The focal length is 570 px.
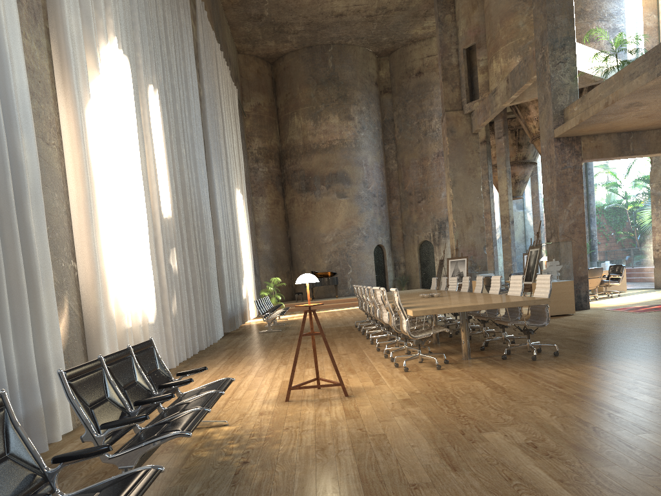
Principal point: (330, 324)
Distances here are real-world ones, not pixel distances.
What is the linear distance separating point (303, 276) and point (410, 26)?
73.1 feet

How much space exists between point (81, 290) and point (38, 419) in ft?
6.16

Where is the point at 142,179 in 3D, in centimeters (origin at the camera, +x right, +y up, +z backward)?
(-260, 200, -783)

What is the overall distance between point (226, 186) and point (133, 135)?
874 centimetres

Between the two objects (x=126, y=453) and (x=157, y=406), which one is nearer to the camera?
(x=126, y=453)

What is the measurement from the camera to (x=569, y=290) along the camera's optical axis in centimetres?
1185

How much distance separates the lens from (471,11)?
60.3ft

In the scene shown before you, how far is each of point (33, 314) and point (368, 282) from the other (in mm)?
22170

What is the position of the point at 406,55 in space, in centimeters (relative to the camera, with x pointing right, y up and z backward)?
(349, 1240, -2612)

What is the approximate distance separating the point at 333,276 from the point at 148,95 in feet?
55.7

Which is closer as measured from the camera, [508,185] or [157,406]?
[157,406]

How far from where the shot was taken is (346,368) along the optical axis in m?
7.58

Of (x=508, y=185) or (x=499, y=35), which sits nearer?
(x=499, y=35)

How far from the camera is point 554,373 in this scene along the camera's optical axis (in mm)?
6004

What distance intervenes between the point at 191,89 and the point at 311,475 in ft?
35.8

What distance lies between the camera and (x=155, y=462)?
4116mm

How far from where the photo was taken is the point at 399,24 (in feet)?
78.3

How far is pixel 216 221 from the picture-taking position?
1435cm

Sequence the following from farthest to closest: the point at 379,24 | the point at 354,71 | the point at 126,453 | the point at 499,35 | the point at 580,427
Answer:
1. the point at 354,71
2. the point at 379,24
3. the point at 499,35
4. the point at 580,427
5. the point at 126,453

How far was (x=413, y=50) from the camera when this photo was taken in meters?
25.8

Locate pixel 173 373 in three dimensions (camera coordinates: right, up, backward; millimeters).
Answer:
(-2374, -738, -8569)

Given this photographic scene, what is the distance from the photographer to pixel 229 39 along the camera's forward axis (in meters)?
22.3

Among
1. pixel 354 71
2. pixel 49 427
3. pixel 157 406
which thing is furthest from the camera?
pixel 354 71
